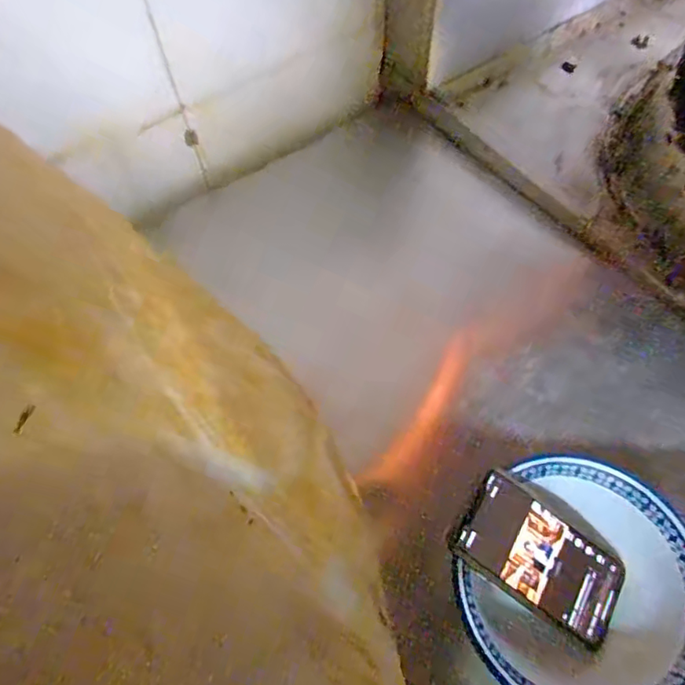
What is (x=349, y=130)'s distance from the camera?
80.0cm

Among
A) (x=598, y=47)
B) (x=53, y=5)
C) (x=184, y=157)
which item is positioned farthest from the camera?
(x=598, y=47)

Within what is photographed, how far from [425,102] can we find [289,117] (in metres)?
0.201

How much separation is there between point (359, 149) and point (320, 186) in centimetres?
8.0

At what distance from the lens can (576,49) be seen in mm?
847

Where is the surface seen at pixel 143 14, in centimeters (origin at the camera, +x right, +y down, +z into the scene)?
(-22.5, -37.0, 61.6)

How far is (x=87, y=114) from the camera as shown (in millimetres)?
657

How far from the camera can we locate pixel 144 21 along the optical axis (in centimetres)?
62.2

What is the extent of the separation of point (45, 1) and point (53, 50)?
0.048 metres

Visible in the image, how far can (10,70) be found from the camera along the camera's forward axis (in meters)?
0.584

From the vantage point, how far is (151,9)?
61.6 centimetres

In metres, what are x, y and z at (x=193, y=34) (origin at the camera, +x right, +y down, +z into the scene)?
(-0.178, -0.370, 0.654)

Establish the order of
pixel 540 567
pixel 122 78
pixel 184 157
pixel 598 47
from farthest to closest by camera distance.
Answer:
1. pixel 598 47
2. pixel 184 157
3. pixel 122 78
4. pixel 540 567

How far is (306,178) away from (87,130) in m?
0.293

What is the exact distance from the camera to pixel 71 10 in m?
0.582

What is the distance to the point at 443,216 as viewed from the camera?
796 millimetres

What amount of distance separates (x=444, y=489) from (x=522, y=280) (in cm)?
34.8

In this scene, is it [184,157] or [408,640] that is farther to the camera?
[184,157]

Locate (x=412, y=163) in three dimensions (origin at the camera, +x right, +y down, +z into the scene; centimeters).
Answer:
(10.6, -27.0, 82.1)

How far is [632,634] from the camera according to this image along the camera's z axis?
17.26 inches

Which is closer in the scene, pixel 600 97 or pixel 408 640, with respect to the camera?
pixel 408 640

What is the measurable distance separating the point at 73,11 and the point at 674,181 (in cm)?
71.7

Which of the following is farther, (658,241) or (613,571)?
(658,241)
